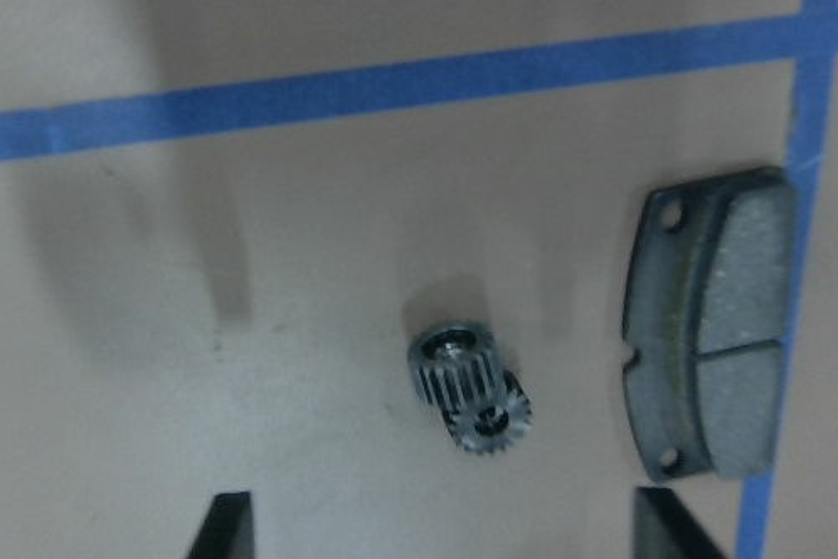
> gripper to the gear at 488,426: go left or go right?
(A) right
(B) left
A
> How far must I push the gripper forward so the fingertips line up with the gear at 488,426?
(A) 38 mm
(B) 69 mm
A
